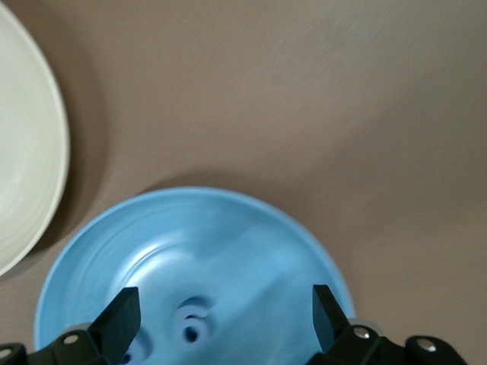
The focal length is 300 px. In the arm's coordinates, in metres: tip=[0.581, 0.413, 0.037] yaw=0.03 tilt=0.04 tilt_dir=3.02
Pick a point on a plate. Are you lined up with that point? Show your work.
Plate: at (224, 269)
Where the gripper would land: (230, 266)
Offset right in the image ≈ -0.005 m
Offset up in the image ≈ -0.002 m
Image right, in the arm's axes = (cos(yaw), sin(yaw)) = (cos(0.03), sin(0.03)) = (1.000, 0.030)
Image up, in the arm's axes = (-sin(yaw), cos(yaw)) = (-0.030, 1.000)
Move = offset right × image right + offset up × image up = -0.005 × (1.000, 0.030) + (-0.002) × (-0.030, 1.000) = (-0.005, -0.002) m
Goal = tip + move = (0.581, 0.413) + (-0.005, -0.002) = (0.576, 0.411) m
Length of the move = √((-0.005)² + (-0.002)²) = 0.005 m
Lined up (within 0.02 m)? 0.005 < 0.02, so yes
